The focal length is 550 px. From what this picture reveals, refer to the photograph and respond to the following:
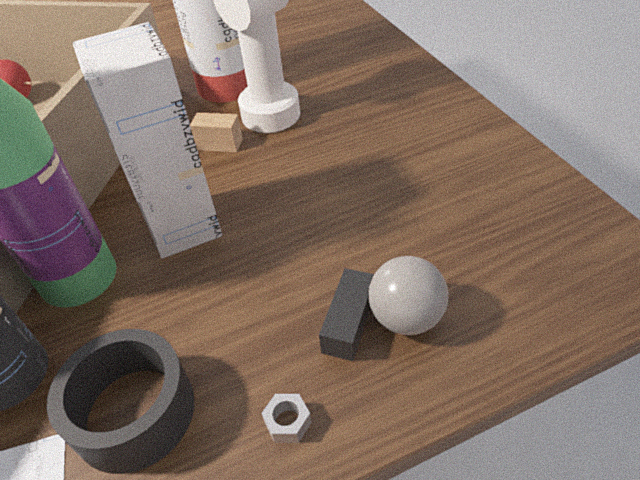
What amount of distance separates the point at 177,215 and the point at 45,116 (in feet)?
0.54

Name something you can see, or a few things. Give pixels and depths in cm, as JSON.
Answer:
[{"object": "nut", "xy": [286, 405], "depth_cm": 43.1}, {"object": "box", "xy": [150, 134], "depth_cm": 46.4}]

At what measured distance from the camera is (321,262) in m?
0.54

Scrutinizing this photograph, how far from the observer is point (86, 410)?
1.457 feet

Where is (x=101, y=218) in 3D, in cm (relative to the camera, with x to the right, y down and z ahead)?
(-24.4, -2.4, 61.0)

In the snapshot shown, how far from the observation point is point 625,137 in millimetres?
1910

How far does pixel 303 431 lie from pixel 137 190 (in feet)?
0.84

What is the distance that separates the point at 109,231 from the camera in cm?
59.5

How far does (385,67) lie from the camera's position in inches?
30.95

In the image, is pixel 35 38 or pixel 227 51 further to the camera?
pixel 35 38

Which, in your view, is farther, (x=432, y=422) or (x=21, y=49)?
(x=21, y=49)

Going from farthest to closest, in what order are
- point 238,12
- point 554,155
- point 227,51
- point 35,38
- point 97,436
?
point 35,38 → point 227,51 → point 554,155 → point 238,12 → point 97,436

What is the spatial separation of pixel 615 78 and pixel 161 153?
2.20 metres

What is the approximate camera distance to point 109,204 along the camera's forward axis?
0.62 metres

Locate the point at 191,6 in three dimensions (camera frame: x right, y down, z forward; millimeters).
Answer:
(-155, -281, 659)

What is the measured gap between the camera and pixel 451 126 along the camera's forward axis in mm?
679

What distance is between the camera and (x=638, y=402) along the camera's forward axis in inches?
49.55

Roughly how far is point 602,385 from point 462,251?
3.211ft
